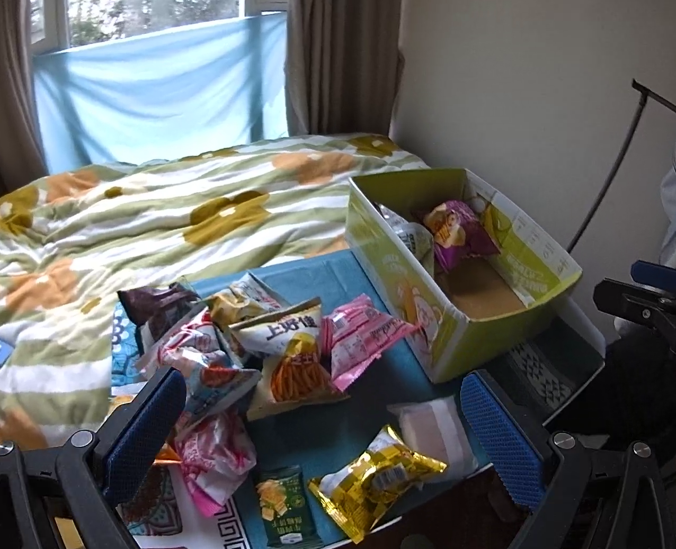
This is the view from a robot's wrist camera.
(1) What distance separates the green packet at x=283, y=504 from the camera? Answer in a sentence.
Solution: The depth is 25.4 centimetres.
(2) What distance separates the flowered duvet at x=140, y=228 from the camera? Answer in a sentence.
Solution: The depth is 82.6 centimetres.
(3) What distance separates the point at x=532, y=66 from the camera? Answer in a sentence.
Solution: The depth is 70.0 centimetres.
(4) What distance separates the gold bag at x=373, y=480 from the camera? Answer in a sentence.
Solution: The depth is 24.6 centimetres.
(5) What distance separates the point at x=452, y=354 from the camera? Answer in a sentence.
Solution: The depth is 32.7 centimetres.
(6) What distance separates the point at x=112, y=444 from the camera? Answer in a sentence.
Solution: The depth is 6.0 centimetres.
